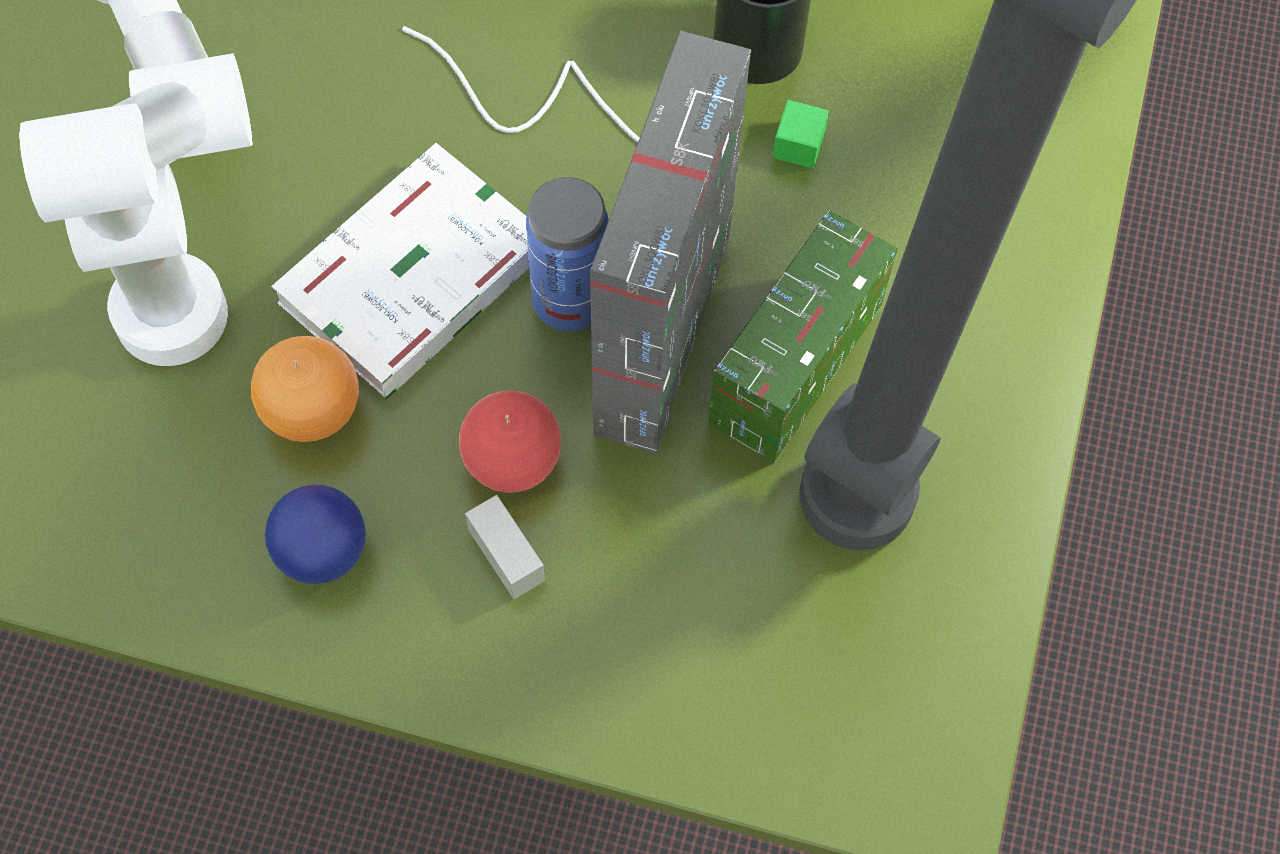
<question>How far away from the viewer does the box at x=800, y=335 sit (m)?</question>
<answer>1.38 m</answer>
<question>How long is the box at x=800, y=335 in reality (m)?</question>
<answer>0.19 m</answer>
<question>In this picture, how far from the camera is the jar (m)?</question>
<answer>1.36 m</answer>
